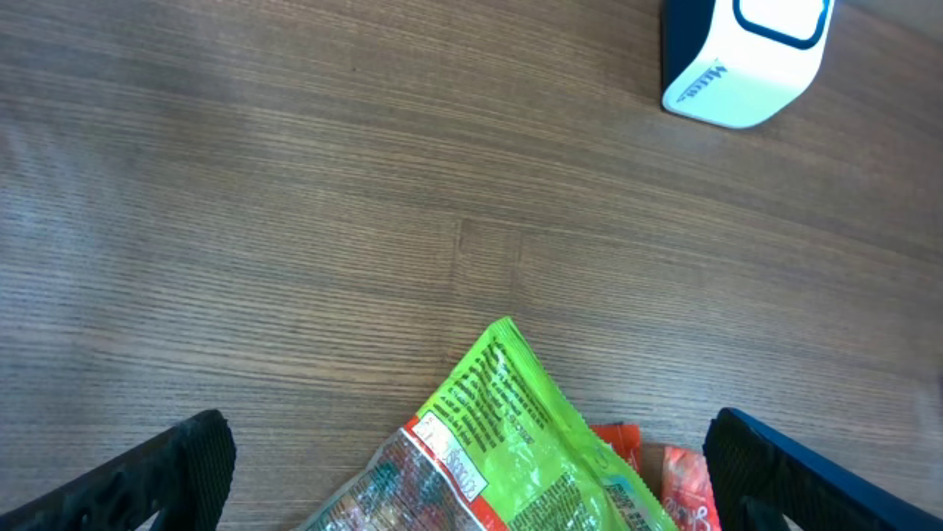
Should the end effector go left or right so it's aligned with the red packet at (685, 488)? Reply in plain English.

I'm going with right.

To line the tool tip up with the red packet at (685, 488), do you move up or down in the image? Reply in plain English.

Head down to aim at the red packet at (685, 488).

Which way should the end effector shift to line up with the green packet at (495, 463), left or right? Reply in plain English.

Right, no doubt.

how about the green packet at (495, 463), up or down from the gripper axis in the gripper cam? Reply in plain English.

Down, in the image.

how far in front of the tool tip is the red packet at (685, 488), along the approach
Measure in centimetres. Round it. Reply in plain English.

I'd say 11 centimetres.

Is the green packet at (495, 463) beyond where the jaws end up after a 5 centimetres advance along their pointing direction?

Yes.

